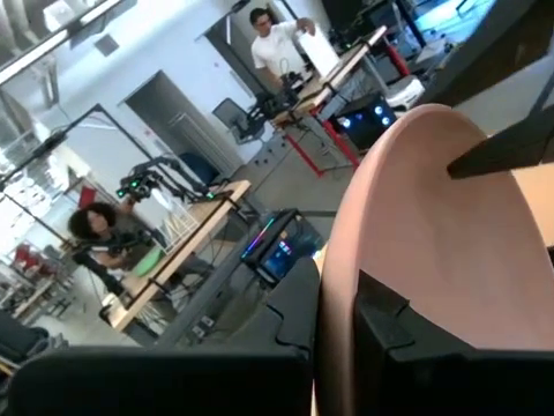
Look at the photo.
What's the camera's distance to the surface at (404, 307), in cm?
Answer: 7.2 centimetres, roughly.
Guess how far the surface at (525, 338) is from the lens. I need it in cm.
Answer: Maybe 16.0 centimetres.
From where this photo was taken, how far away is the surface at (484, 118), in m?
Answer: I'd say 2.733 metres.
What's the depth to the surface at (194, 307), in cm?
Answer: 245.5 centimetres or so.
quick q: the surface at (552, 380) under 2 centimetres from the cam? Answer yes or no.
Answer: no
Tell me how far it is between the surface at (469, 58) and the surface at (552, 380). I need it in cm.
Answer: About 15.7 centimetres.
